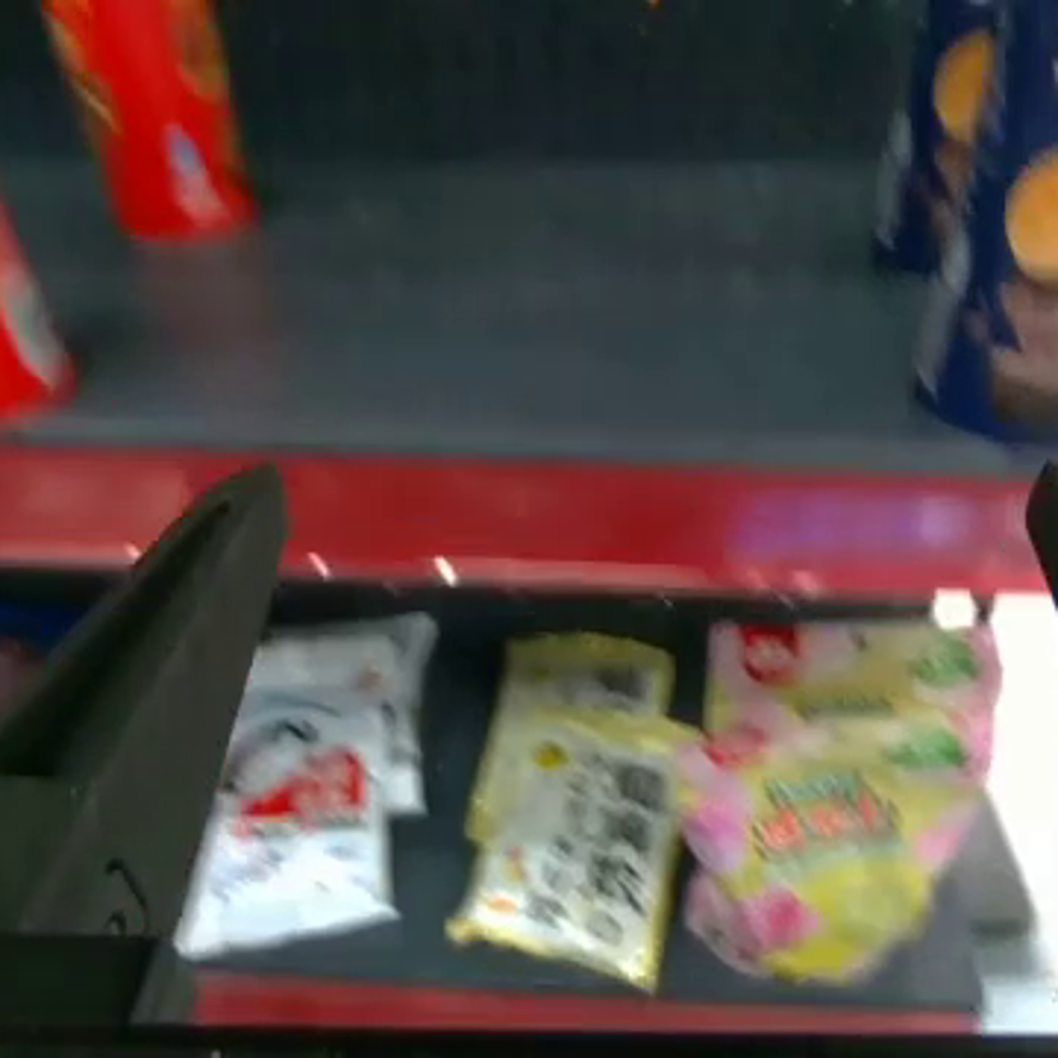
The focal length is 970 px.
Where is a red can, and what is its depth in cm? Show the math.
Location: (142, 45)
Edges: (86, 126), (227, 98)
Apparent span = √((227 − 86)² + (126 − 98)²) = 144 px
True span ≈ 6.5 cm
Depth = focal length × true span ÷ apparent span = 970 × 6.5 ÷ 144 = 43.8 cm
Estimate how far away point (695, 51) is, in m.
0.512
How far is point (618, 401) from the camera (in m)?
0.344
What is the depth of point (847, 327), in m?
0.385
